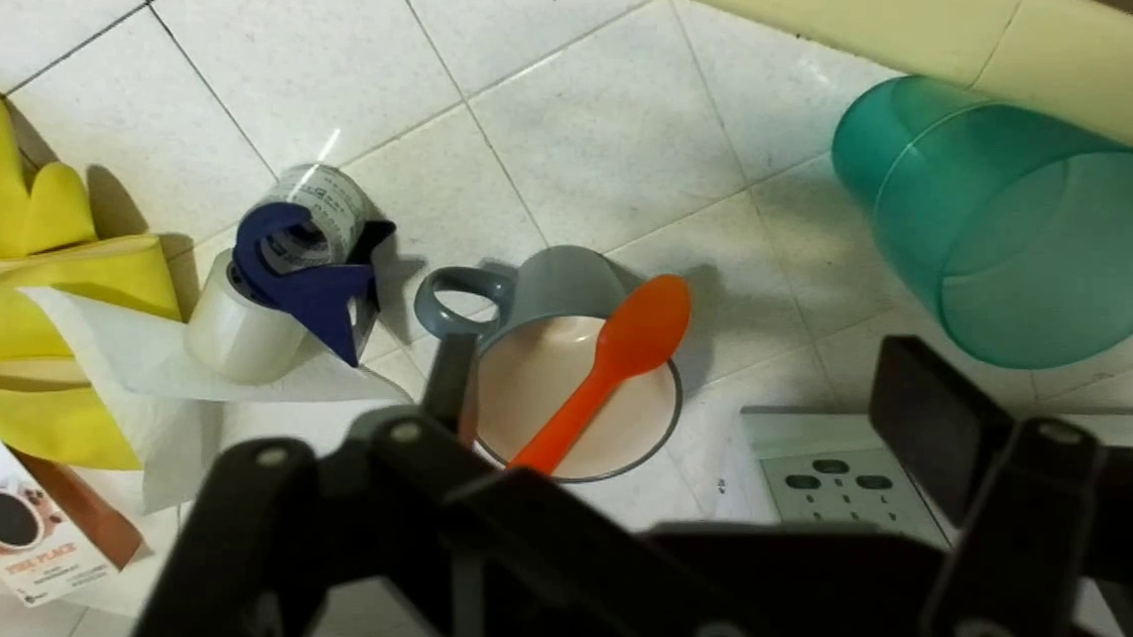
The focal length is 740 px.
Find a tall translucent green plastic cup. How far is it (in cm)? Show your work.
Pixel: (965, 168)
Opposite edges: (962, 346), (1036, 113)
Apparent size = √((1036 − 962)² + (346 − 113)²) = 244 px
True size ≈ 8.8 cm
Depth = focal length × true size ÷ apparent size = 740 × 8.8 ÷ 244 = 26.7 cm
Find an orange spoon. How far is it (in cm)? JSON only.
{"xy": [642, 332], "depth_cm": 31.2}
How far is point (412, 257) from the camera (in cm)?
41.0
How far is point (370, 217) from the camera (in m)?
0.399
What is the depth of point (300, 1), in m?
0.345
